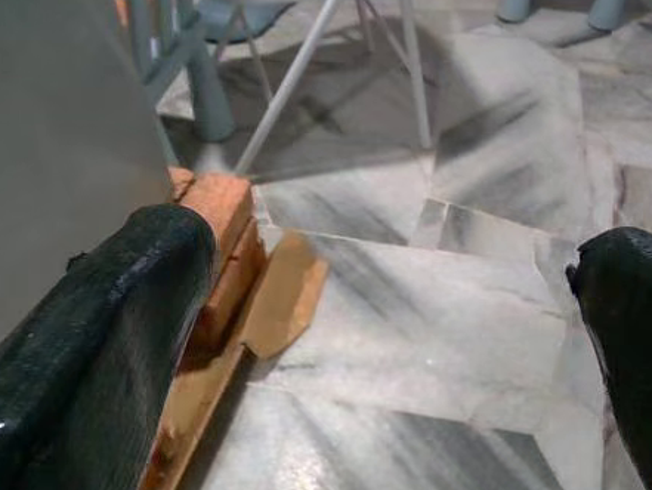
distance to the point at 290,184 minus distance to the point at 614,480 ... 13.7 inches
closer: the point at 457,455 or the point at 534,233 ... the point at 457,455
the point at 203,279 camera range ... 4.0 inches
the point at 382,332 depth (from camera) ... 38.1 inches
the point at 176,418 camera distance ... 33.9 inches
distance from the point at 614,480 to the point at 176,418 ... 24.2 inches
